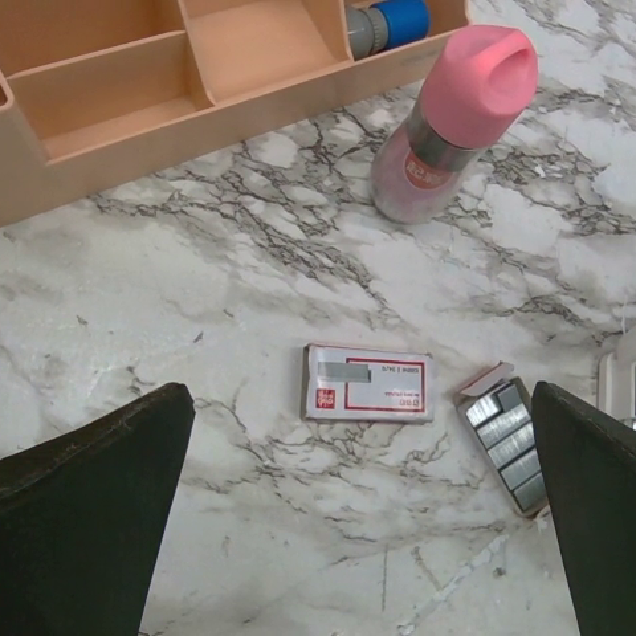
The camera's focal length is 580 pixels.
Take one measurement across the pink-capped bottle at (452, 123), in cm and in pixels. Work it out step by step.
Physical span ≈ 3.7 cm
Endpoints: (416, 101), (490, 146)
Span in the image = √((490 − 416)² + (146 − 101)²) = 87 px
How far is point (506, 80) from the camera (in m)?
0.229
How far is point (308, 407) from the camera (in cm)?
28.9
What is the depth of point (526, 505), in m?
0.322
